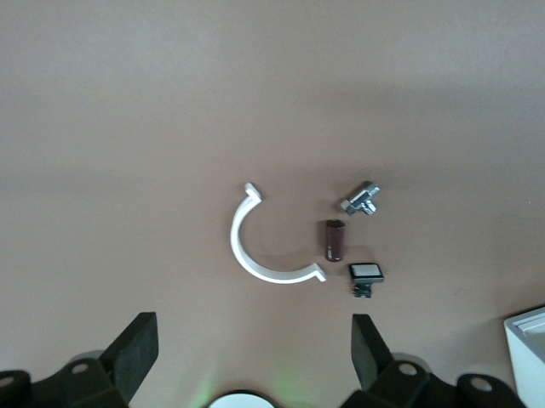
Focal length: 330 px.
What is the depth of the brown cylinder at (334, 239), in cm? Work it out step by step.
Actual span ~ 6.6 cm
Edges: (334, 261), (335, 219)
Span in the image = sqrt((335 - 334)**2 + (261 - 219)**2) = 42 px
Distance = focal length * actual span / span in the image = 330 * 6.6 / 42 = 51.9 cm
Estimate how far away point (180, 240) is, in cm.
53.0
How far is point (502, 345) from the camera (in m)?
0.625
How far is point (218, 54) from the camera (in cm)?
42.6
